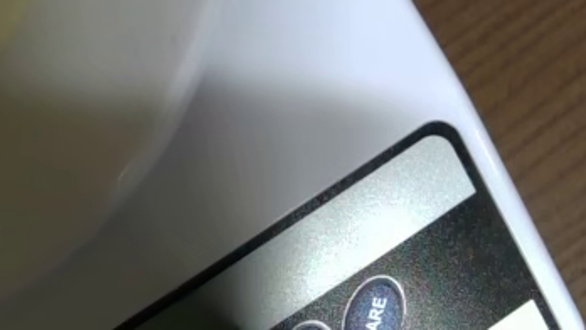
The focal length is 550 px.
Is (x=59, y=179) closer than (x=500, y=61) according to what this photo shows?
Yes

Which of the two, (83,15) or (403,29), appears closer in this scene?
(83,15)

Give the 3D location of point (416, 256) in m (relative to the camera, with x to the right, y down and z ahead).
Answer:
(0.021, 0.016, 0.097)

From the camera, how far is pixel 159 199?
0.08 m

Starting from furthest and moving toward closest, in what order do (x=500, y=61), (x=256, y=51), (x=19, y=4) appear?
1. (x=500, y=61)
2. (x=256, y=51)
3. (x=19, y=4)

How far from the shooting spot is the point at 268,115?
8.9 cm

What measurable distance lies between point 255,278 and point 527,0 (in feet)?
0.27

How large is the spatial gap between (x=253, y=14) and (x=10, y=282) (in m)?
0.05

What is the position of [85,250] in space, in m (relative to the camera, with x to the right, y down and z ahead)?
(-0.032, 0.013, 0.082)

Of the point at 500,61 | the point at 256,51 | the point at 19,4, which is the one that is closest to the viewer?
the point at 19,4

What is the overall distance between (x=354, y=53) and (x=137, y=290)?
5.3cm

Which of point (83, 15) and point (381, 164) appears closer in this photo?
point (83, 15)

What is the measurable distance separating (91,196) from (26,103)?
1.5cm

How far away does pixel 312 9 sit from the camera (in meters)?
0.09

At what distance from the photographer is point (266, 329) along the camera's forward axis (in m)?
0.09

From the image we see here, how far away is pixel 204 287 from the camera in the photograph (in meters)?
0.09

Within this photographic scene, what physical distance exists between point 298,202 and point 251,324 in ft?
0.07

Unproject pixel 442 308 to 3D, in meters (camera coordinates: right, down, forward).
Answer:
(0.026, 0.026, 0.099)

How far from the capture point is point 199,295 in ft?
0.29

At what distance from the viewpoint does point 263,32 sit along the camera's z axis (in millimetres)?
88

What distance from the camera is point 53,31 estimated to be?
0.228ft

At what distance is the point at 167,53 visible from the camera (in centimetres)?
7.5

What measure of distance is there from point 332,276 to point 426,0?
6.2 cm
